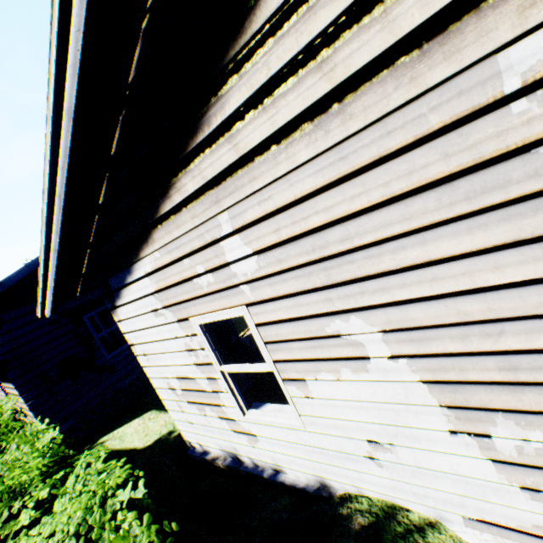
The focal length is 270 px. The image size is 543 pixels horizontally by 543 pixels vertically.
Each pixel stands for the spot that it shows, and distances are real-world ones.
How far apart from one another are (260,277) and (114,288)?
2.94 meters

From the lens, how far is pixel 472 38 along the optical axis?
129 centimetres

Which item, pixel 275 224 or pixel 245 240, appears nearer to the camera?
pixel 275 224

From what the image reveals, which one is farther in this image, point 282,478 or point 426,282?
point 282,478

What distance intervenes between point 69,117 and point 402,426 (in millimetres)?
3909

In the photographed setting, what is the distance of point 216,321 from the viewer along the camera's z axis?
6070mm

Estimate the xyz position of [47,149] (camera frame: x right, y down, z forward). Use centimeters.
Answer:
(-210, -114, 254)

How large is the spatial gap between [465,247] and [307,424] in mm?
2456

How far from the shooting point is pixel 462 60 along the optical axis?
1.33m

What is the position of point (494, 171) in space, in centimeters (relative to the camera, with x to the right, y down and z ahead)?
(117, -52, 143)

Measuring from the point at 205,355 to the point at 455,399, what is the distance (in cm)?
276

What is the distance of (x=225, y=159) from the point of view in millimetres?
2277

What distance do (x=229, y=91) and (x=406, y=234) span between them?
1.65m

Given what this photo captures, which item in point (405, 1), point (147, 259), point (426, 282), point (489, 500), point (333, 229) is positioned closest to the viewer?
point (405, 1)

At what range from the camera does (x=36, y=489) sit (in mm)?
2326

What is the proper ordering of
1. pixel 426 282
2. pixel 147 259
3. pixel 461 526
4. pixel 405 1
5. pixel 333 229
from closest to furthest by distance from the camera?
pixel 405 1
pixel 426 282
pixel 333 229
pixel 461 526
pixel 147 259

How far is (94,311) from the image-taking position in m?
8.75

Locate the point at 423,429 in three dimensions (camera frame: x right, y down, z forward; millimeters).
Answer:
(1268, 1317, 2260)

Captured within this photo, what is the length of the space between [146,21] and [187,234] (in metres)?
1.76

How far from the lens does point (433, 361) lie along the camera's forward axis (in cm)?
200

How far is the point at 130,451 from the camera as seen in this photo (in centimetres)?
635

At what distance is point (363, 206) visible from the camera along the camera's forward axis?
1.84 meters

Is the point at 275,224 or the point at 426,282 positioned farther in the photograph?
the point at 275,224
